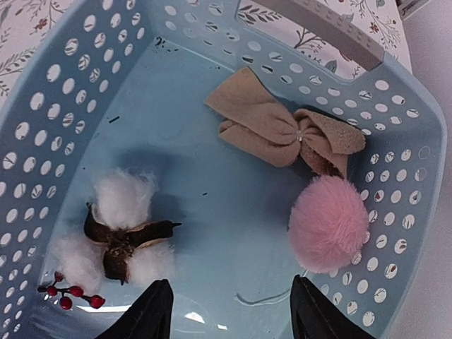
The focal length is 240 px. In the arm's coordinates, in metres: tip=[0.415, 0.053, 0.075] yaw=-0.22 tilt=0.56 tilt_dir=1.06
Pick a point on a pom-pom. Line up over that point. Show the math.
Pom-pom: pixel (328, 222)
Where the gripper would land: (212, 254)
Error right in the image ≈ 0.060 m
Error up in the image ≈ 0.023 m
Image right, in the arm's axes = (cos(yaw), sin(yaw)) = (cos(-0.22), sin(-0.22)) = (0.976, -0.218)
Image up, in the arm's axes = (-sin(yaw), cos(yaw)) = (0.218, 0.976)
Move = error right × image right + error up × image up = 0.060 × (0.976, -0.218) + 0.023 × (0.218, 0.976) = (0.064, 0.009) m
Goal = tip + move = (0.415, 0.053) + (0.064, 0.009) = (0.479, 0.062) m
Distance to move = √(0.064² + 0.009²) = 0.065 m
Lined up before moving (within 0.02 m)? 0.065 ≥ 0.02, so no
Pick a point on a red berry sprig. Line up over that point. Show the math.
Red berry sprig: pixel (96, 301)
Where the gripper would land: (212, 254)
Error right in the image ≈ -0.075 m
Error up in the image ≈ -0.024 m
Image right, in the arm's axes = (cos(yaw), sin(yaw)) = (cos(-0.22), sin(-0.22)) = (0.976, -0.218)
Image up, in the arm's axes = (-sin(yaw), cos(yaw)) = (0.218, 0.976)
Move = error right × image right + error up × image up = -0.075 × (0.976, -0.218) + (-0.024) × (0.218, 0.976) = (-0.078, -0.007) m
Goal = tip + move = (0.415, 0.053) + (-0.078, -0.007) = (0.337, 0.046) m
Distance to move = √((-0.078)² + (-0.007)²) = 0.078 m
Lined up before moving (within 0.02 m)? 0.078 ≥ 0.02, so no
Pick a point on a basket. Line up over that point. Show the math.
Basket: pixel (109, 97)
Where the gripper would land: (212, 254)
Error right in the image ≈ -0.071 m
Error up in the image ≈ 0.107 m
Image right, in the arm's axes = (cos(yaw), sin(yaw)) = (cos(-0.22), sin(-0.22)) = (0.976, -0.218)
Image up, in the arm's axes = (-sin(yaw), cos(yaw)) = (0.218, 0.976)
Move = error right × image right + error up × image up = -0.071 × (0.976, -0.218) + 0.107 × (0.218, 0.976) = (-0.046, 0.120) m
Goal = tip + move = (0.415, 0.053) + (-0.046, 0.120) = (0.369, 0.173) m
Distance to move = √((-0.046)² + 0.120²) = 0.129 m
Lined up before moving (within 0.02 m)? 0.129 ≥ 0.02, so no
